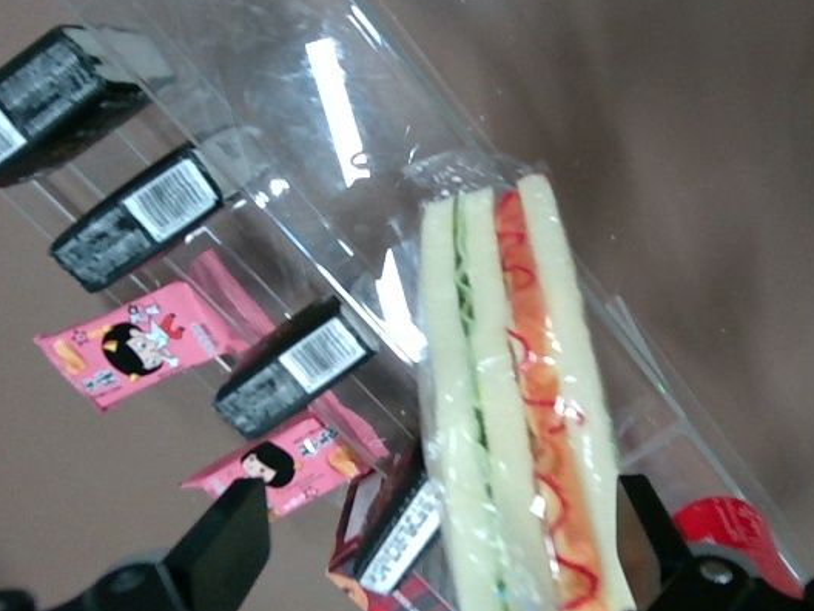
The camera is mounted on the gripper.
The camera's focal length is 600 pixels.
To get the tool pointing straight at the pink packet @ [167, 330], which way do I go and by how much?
Roughly 0.167 m left and 0.001 m up.
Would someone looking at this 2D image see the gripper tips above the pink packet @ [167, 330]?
No.
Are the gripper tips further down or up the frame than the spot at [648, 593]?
The gripper tips are further up in the frame.
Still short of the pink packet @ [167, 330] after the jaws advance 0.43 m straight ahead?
no
